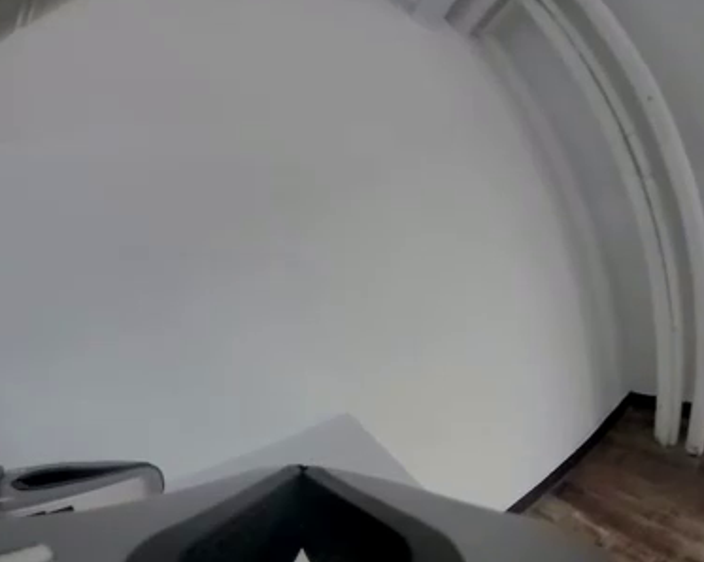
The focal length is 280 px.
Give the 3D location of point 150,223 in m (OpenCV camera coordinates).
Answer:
(-0.491, -0.161, 0.604)

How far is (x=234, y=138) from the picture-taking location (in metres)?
0.70

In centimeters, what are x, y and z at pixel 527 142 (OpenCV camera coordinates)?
(71.9, -57.9, 107.1)

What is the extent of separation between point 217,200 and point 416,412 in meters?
0.78

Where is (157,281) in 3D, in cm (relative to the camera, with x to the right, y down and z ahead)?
(-46.2, -1.2, 59.0)

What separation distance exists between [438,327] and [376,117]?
0.65 metres

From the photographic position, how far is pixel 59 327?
0.49m

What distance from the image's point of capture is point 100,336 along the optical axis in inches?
20.58

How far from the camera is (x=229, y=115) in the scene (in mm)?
710

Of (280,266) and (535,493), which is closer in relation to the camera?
(280,266)

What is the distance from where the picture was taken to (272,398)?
24.87 inches

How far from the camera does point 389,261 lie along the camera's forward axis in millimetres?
781

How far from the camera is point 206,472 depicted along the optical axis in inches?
21.09

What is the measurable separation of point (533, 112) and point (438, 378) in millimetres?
1237

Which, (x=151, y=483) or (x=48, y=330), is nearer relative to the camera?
(x=151, y=483)

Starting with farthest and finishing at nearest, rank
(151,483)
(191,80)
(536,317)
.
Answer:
(536,317) > (191,80) > (151,483)

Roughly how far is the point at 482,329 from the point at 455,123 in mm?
698

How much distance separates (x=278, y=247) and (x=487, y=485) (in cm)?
102.0

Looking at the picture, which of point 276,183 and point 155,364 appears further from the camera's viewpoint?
point 276,183

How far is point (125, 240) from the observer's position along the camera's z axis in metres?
0.58

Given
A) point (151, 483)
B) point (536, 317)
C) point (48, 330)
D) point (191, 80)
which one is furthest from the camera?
point (536, 317)

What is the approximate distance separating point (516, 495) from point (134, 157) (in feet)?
5.45

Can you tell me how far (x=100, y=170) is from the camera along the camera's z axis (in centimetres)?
57.8
